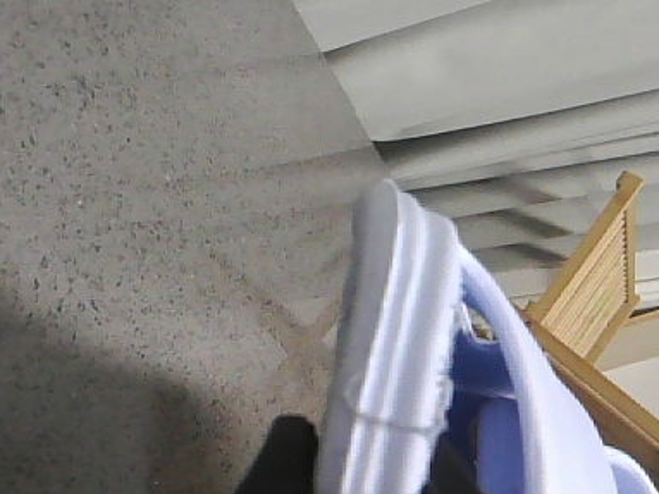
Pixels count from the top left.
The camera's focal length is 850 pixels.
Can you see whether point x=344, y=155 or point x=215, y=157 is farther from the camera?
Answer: point x=344, y=155
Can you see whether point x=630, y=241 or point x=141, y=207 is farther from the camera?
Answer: point x=630, y=241
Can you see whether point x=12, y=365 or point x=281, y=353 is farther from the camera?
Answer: point x=281, y=353
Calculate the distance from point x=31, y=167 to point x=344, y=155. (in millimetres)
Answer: approx. 482 millimetres
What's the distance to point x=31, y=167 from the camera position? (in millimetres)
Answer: approx. 327 millimetres
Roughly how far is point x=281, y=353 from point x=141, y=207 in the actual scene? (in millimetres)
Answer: approx. 185 millimetres
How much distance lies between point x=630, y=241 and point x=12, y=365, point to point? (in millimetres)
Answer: approx. 928 millimetres
